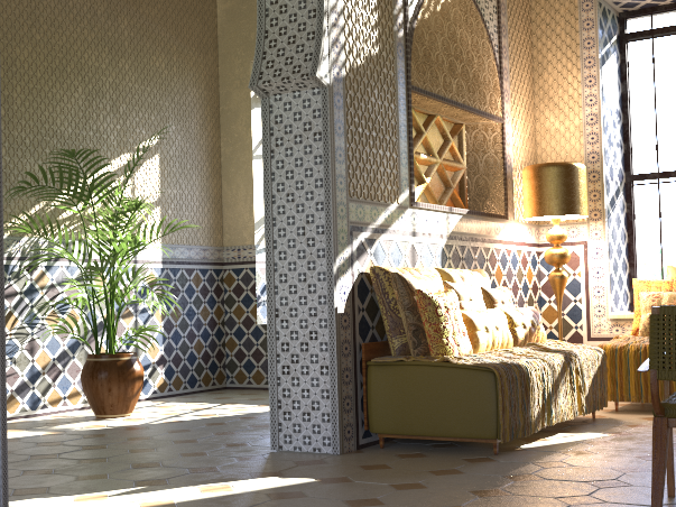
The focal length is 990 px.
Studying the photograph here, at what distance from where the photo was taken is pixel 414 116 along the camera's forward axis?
10380 mm

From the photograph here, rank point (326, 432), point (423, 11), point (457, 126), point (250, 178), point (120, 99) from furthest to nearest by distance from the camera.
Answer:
point (250, 178)
point (120, 99)
point (457, 126)
point (423, 11)
point (326, 432)

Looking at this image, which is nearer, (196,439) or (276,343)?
(276,343)

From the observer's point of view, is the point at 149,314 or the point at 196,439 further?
the point at 149,314

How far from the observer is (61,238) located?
11760 mm

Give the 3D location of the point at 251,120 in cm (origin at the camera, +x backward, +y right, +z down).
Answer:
(-1506, -131, -201)

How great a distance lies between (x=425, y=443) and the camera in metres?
8.78

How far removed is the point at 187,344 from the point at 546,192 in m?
5.88

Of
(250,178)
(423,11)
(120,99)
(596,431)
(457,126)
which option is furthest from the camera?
(250,178)

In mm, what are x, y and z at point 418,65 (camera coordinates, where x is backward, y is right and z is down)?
(-9919, 804, -1869)

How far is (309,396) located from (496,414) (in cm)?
158

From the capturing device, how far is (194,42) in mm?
14968

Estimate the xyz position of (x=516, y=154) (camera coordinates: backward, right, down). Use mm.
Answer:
(-12077, 2163, -1203)

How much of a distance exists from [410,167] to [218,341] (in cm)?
635

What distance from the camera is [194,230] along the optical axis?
48.3 feet

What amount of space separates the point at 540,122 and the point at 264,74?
17.0 feet

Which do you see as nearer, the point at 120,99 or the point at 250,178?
the point at 120,99

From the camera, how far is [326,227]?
835 centimetres

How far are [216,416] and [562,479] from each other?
214 inches

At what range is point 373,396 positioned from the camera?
8.52 metres

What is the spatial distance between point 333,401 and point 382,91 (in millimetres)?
2958

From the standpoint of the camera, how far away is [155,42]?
14201 millimetres

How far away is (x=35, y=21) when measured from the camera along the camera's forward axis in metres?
12.3
